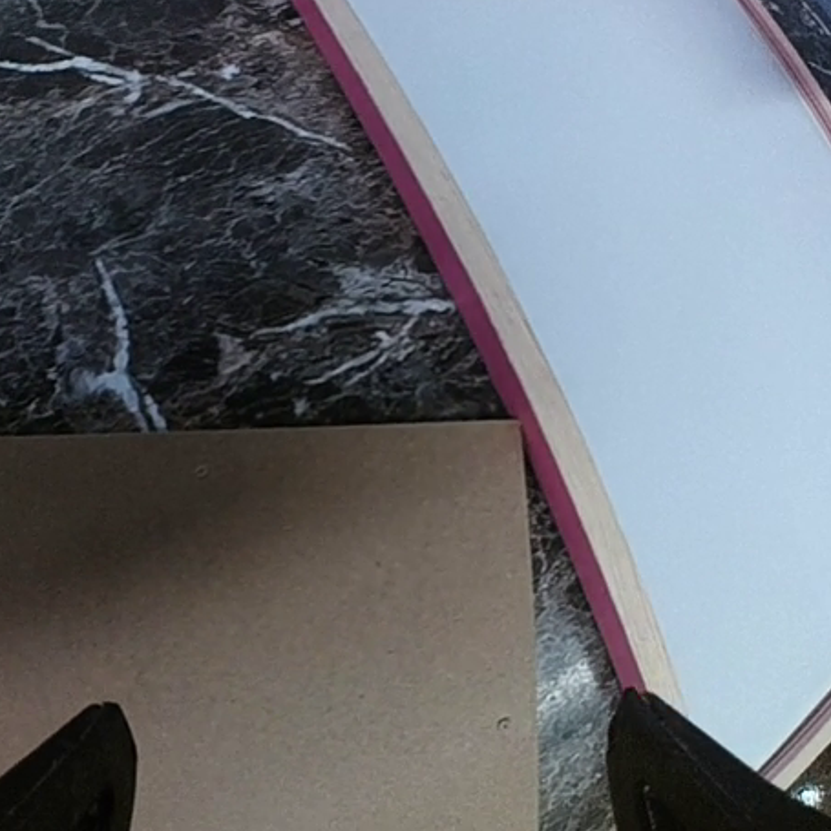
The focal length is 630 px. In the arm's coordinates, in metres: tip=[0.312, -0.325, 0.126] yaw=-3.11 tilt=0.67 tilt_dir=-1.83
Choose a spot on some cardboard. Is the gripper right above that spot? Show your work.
Cardboard: at (298, 607)
Going straight down, the gripper lands at: (297, 645)
Error right in the image ≈ 0.000 m
Error up in the image ≈ 0.013 m
Image right, in the arm's axes = (cos(yaw), sin(yaw)) = (cos(-3.11), sin(-3.11)) = (-1.000, -0.032)
Image up, in the arm's axes = (-sin(yaw), cos(yaw)) = (0.032, -1.000)
Move = error right × image right + error up × image up = 0.000 × (-1.000, -0.032) + 0.013 × (0.032, -1.000) = (0.000, -0.013) m
New position = tip + move = (0.312, -0.325) + (0.000, -0.013) = (0.312, -0.338) m
Distance to move = √(0.000² + (-0.013)²) = 0.013 m
Lined up (within 0.02 m)? 0.013 < 0.02, so yes
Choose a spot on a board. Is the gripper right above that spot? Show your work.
Board: at (656, 223)
Going straight down, the gripper lands at: (297, 645)
Error right in the image ≈ 0.165 m
Error up in the image ≈ 0.173 m
Image right, in the arm's axes = (cos(yaw), sin(yaw)) = (cos(-3.11), sin(-3.11)) = (-1.000, -0.032)
Image up, in the arm's axes = (-sin(yaw), cos(yaw)) = (0.032, -1.000)
Move = error right × image right + error up × image up = 0.165 × (-1.000, -0.032) + 0.173 × (0.032, -1.000) = (-0.159, -0.178) m
New position = tip + move = (0.312, -0.325) + (-0.159, -0.178) = (0.153, -0.503) m
Distance to move = √((-0.159)² + (-0.178)²) = 0.239 m
Lined up (within 0.02 m)? 0.239 ≥ 0.02, so no
